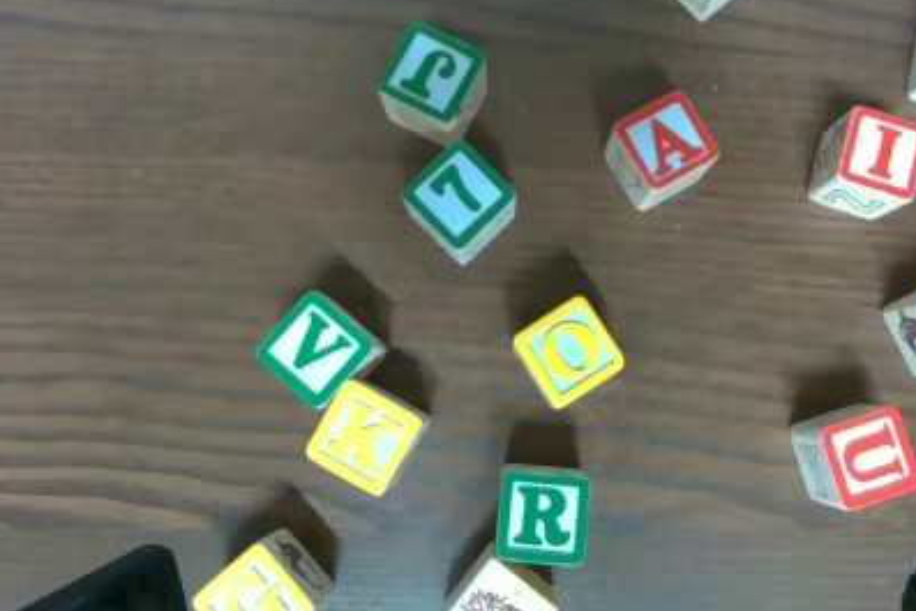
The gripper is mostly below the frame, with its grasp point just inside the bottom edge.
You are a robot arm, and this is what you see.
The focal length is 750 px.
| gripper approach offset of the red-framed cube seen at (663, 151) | 19.8 centimeters. |
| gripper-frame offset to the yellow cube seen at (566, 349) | 1.0 centimeters to the right, 4.9 centimeters down, 15.9 centimeters forward. |
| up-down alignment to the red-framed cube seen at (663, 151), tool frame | 1.0 centimeters up. |
